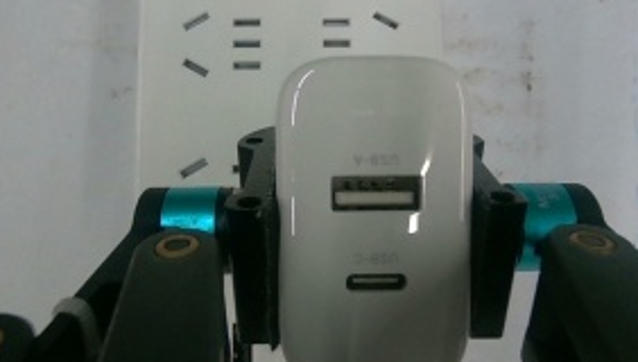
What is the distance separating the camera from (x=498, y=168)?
0.168 meters

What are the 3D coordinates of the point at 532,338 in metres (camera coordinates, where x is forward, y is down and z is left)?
(0.080, 0.026, -0.035)

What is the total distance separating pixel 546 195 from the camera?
0.091 m

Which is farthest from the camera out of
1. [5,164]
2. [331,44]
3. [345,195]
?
[5,164]

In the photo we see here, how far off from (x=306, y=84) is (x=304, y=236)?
0.090 feet

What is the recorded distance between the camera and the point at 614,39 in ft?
0.582

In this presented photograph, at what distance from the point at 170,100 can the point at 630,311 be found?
116mm

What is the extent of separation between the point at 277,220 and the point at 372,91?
2.9 centimetres

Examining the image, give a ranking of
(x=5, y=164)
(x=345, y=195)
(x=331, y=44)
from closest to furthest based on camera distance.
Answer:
(x=345, y=195) → (x=331, y=44) → (x=5, y=164)

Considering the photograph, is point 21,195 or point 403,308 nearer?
point 403,308

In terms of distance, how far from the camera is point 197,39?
0.456 ft

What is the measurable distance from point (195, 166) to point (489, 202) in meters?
0.080

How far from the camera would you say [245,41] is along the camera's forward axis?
0.457 feet

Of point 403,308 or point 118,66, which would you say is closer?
point 403,308

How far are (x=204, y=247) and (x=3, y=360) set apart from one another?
0.030m

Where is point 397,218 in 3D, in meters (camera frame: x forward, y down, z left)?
(0.088, 0.007, -0.014)

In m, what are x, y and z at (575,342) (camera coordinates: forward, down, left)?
(0.065, 0.022, -0.034)

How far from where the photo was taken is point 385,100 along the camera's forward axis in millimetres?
89

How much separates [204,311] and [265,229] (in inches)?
0.92

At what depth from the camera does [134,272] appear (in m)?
0.069

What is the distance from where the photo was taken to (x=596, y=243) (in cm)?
7.6

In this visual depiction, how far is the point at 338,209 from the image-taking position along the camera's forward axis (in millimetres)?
88
